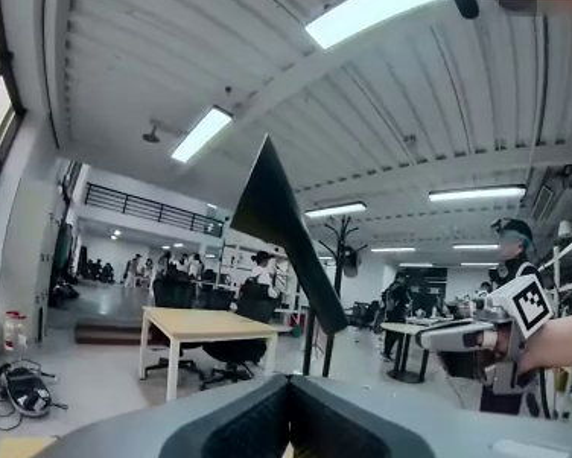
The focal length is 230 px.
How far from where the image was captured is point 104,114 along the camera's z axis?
236.5 cm

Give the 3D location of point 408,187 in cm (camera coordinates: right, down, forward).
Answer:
(192.0, -68.4, 340.6)

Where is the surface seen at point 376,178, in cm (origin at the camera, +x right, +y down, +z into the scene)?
(129.2, -74.1, 319.8)

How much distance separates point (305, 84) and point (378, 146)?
137.6cm

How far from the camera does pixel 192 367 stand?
213.4cm

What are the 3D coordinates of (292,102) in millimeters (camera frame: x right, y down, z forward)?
(68, -1272, 2208)

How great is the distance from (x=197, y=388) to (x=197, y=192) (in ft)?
11.421

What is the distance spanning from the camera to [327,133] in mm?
2589

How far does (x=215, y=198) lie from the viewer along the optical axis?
179.12 inches

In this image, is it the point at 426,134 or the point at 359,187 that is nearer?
the point at 426,134

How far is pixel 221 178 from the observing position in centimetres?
406.1

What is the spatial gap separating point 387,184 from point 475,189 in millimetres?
1151

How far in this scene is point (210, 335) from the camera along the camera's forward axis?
1484 mm

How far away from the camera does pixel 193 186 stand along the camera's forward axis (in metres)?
4.293

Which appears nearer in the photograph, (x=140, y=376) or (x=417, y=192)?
(x=140, y=376)

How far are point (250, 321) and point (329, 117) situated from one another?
227.6cm

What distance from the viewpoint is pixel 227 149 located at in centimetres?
316.7

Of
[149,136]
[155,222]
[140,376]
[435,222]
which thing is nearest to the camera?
[140,376]

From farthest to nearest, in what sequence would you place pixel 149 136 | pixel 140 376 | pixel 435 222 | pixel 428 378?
1. pixel 435 222
2. pixel 428 378
3. pixel 149 136
4. pixel 140 376

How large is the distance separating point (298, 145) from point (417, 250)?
144.83 inches

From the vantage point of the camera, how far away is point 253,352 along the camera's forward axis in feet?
6.677

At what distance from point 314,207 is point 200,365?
10.840 feet

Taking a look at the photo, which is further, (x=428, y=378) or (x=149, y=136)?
(x=428, y=378)
